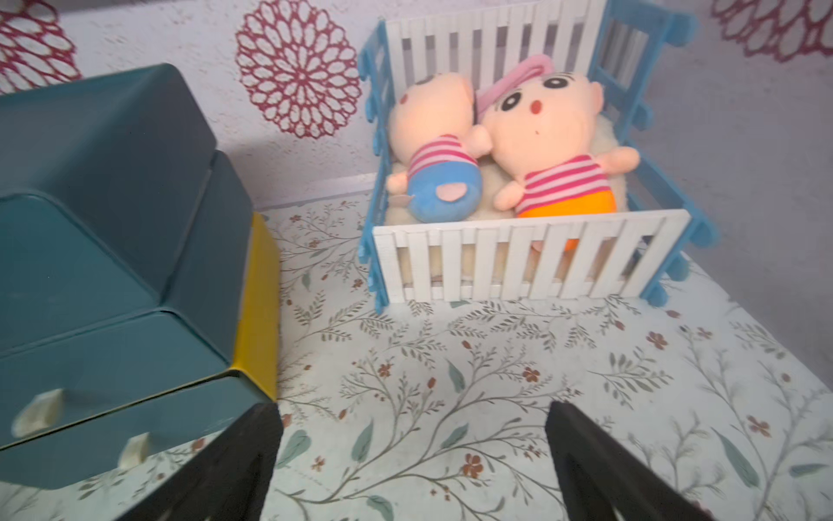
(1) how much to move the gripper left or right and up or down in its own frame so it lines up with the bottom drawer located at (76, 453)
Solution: 26.3cm left / 14.2cm down
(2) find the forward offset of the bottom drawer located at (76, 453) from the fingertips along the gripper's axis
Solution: about 7.4cm
